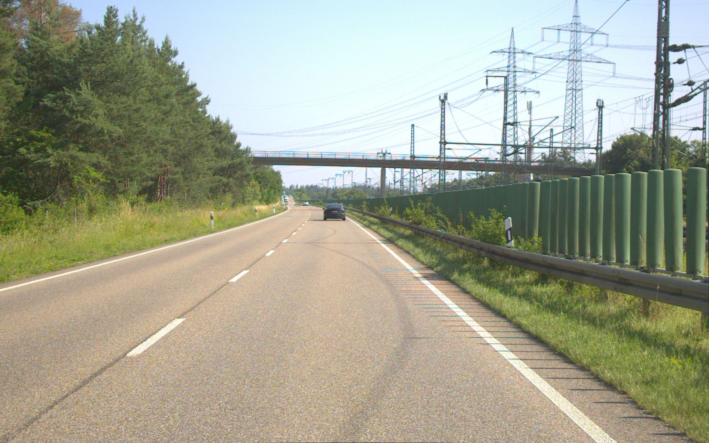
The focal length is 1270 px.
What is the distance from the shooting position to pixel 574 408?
9515 mm

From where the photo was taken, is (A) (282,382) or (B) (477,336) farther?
(B) (477,336)

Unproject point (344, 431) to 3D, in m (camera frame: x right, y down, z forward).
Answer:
(-0.05, 1.42, 8.46)

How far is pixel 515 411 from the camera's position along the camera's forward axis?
9.30 meters

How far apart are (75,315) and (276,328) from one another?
325cm

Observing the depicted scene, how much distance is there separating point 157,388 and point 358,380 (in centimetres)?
172

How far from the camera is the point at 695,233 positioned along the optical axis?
14673 millimetres

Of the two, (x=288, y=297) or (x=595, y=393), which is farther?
(x=288, y=297)

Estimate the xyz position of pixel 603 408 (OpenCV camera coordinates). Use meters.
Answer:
(1.89, 1.43, 9.52)

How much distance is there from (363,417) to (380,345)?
14.8 ft

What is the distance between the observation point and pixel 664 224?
15.5 m

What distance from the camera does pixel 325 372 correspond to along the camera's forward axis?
453 inches

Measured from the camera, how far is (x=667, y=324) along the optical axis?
15.0 m

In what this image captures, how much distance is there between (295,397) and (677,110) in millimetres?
40996

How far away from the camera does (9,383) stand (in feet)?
34.8

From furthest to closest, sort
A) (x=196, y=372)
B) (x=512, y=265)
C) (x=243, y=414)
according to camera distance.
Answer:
(x=512, y=265), (x=196, y=372), (x=243, y=414)

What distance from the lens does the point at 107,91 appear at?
59.1 metres

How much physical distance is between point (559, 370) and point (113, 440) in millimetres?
4995

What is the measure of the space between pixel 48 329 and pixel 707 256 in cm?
770

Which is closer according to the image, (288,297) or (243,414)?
(243,414)

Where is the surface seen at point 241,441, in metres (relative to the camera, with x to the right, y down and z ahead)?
(-0.72, 1.44, 8.17)

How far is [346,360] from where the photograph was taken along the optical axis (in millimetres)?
12205

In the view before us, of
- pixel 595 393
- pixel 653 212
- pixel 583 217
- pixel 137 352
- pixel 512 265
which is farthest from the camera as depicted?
pixel 512 265
